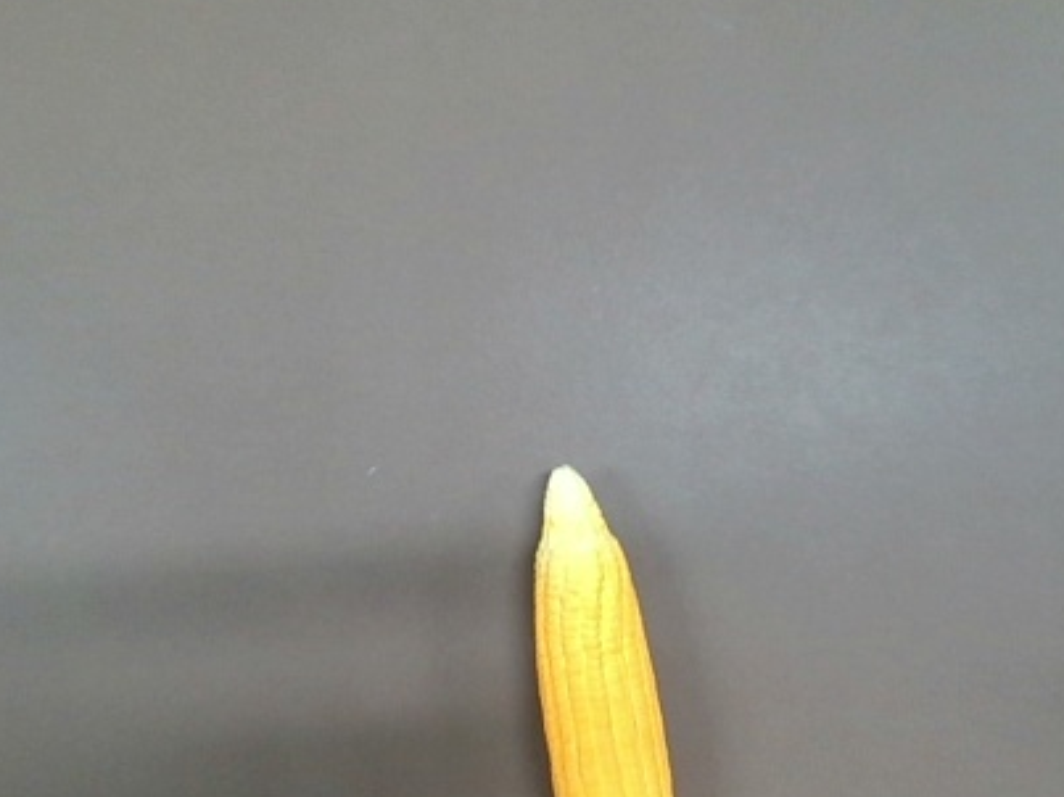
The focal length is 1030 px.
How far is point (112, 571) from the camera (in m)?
0.444
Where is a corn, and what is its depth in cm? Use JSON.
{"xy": [608, 748], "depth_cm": 40.6}
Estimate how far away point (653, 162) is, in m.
0.421
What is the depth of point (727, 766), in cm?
44.6
